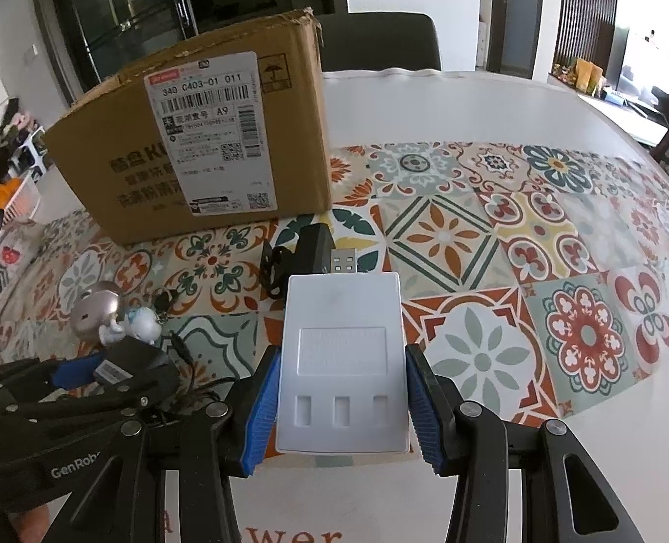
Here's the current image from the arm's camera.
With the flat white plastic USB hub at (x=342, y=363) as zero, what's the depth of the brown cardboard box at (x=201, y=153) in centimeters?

7.6

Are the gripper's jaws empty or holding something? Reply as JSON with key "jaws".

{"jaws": "holding something"}

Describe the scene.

A gripper with blue pads holds a flat white plastic device over a white table covered partly by a colourful tile-patterned mat. A brown cardboard box with a white shipping label sits behind it on the left, with a few small items nearby. A dark chair and parts of a home interior are visible in the background.

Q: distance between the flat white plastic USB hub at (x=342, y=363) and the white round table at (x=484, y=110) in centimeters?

42.2

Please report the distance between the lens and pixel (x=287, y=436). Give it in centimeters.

9.5

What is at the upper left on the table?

A cardboard box

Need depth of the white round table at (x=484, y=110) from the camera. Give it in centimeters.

35.1

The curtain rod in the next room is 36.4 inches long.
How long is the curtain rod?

36.4 inches

